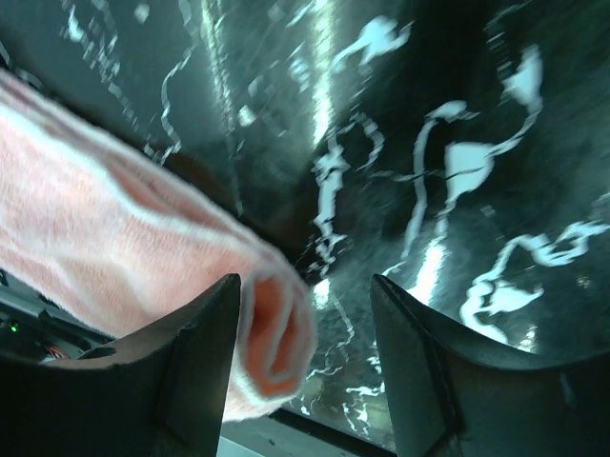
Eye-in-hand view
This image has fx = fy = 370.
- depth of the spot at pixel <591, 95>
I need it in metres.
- 0.094 metres
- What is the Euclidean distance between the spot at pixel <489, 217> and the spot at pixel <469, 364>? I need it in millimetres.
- 80 millimetres
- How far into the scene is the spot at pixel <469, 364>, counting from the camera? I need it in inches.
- 2.4 inches
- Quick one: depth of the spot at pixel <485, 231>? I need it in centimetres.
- 13.1 centimetres
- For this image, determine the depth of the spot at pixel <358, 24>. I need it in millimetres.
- 104 millimetres
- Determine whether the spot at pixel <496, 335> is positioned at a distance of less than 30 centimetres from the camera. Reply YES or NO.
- YES
